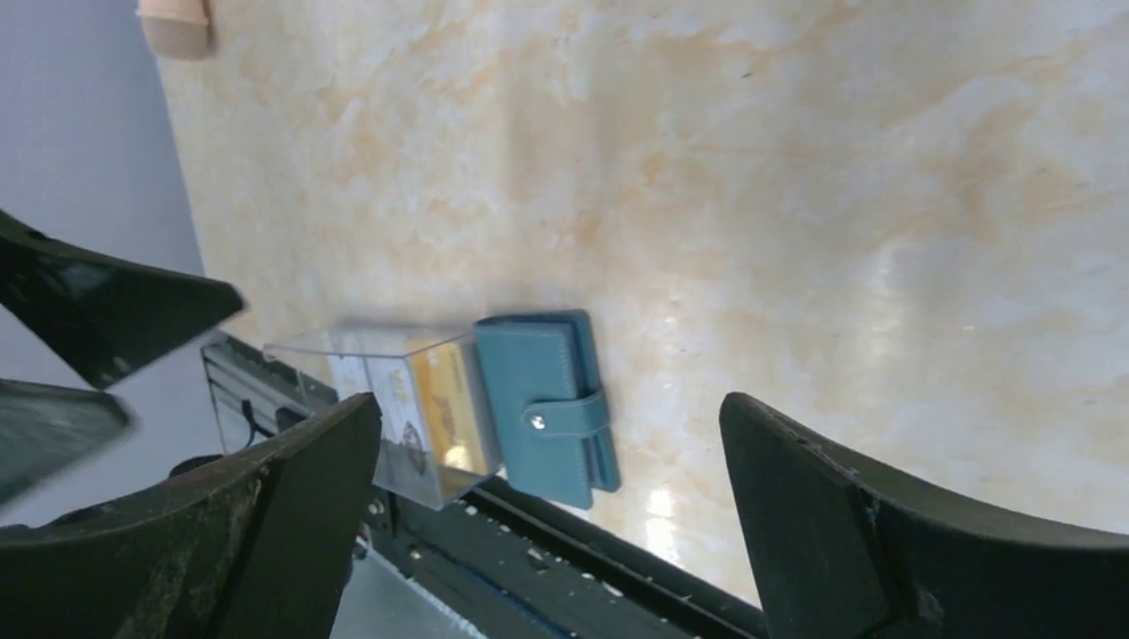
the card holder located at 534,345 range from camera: 31.0 centimeters
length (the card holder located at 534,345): 10.9 centimeters
